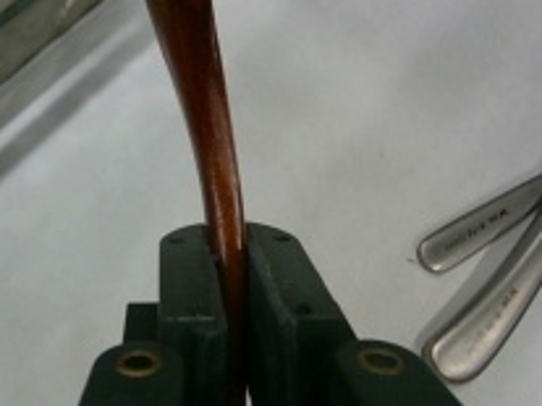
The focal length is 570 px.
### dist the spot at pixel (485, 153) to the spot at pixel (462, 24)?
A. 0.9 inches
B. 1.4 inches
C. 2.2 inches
C

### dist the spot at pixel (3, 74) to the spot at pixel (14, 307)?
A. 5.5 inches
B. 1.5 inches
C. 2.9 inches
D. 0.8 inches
C

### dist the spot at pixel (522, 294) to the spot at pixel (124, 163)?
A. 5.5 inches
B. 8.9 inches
A

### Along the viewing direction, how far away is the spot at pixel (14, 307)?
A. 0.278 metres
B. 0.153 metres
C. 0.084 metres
B

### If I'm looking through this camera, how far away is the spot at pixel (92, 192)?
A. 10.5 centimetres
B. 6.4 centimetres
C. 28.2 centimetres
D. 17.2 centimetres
D

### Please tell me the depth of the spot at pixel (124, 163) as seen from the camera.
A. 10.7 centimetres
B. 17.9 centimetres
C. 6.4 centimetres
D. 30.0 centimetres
B

